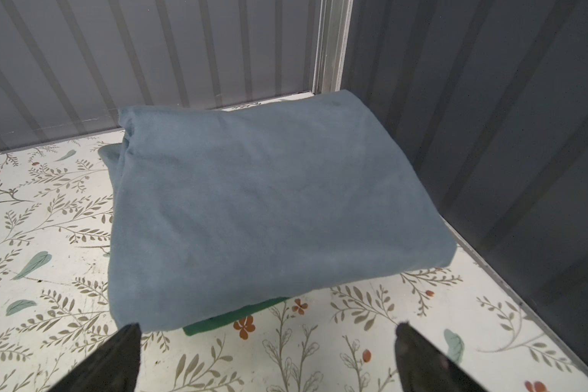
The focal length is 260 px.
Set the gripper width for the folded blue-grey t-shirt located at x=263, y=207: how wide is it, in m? Probably around 0.244 meters.
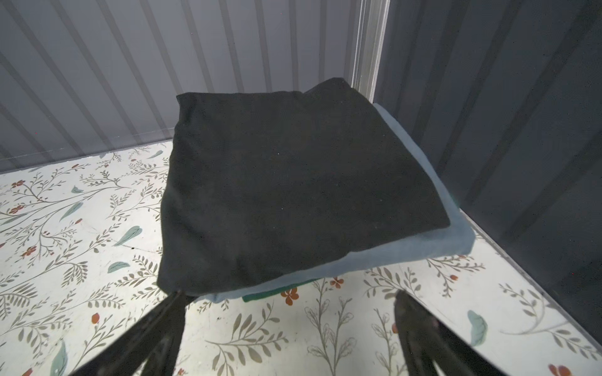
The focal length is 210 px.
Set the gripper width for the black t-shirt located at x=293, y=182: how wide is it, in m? Probably around 0.249 meters.
